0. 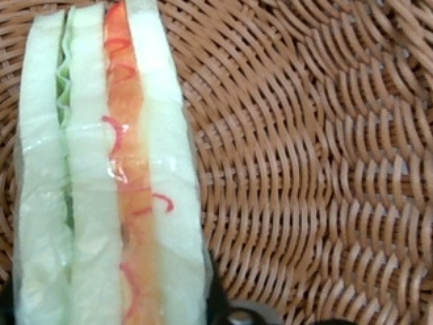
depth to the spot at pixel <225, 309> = 12.5 centimetres.
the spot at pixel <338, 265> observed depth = 22.9 centimetres.
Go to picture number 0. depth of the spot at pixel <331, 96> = 21.7 centimetres.
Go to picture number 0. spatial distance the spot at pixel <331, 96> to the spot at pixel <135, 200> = 11.9 centimetres.
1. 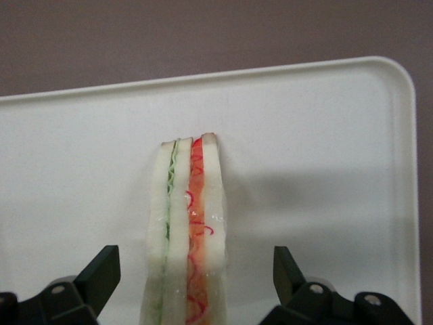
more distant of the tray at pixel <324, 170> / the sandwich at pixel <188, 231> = The tray.
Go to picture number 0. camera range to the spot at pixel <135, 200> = 12.7 centimetres.
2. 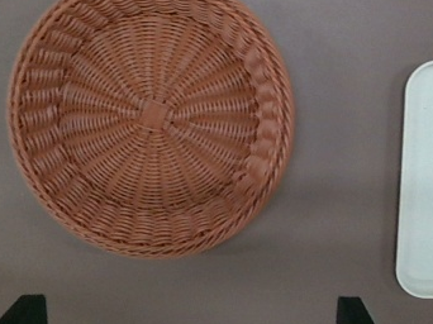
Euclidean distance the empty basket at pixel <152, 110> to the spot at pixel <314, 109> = 17.7 centimetres.
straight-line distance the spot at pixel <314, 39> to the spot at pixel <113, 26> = 21.7 centimetres.
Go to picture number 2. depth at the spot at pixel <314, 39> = 52.2 centimetres.
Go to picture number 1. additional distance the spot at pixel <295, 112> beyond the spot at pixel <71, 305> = 12.5 centimetres.
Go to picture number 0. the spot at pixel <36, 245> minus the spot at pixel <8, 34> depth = -7.1 centimetres.
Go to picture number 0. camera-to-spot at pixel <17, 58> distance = 19.5 centimetres.
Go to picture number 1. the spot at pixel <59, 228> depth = 23.4 centimetres.
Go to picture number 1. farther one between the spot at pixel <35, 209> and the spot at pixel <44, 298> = The spot at pixel <35, 209>.
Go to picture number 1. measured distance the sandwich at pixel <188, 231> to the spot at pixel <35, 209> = 16.6 centimetres.
